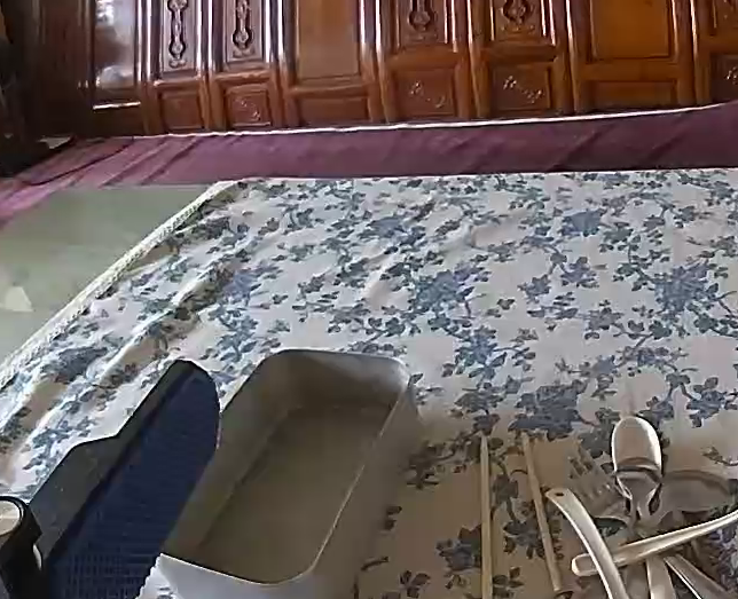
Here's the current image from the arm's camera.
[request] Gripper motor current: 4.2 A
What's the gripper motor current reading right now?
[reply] 4.2 A
[request] Estimate how far from the lens the point at (291, 503) is. Answer in a sentence.
[reply] It's about 48 centimetres away.
[request] What is the depth value of the table at (623, 262)? Tell me briefly.
[reply] Close to 66 centimetres.
[request] depth of the chopsticks at (488, 560)
Tell me briefly.
[reply] Approximately 40 centimetres.
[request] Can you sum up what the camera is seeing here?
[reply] A surface covered with a white cloth in a blue floral print holds an empty open container, with a pile of utensils to its right. A dark blue and black gripper finger comes in at the lower left. Carved, glossy brown wood panels run across the back.
[request] How much farther into the scene does the spot at (659, 97) lie than the spot at (133, 575)? Answer in a sentence.
[reply] The gap is 126 centimetres.
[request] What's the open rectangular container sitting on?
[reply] It's sitting on the floral-patterned cloth.
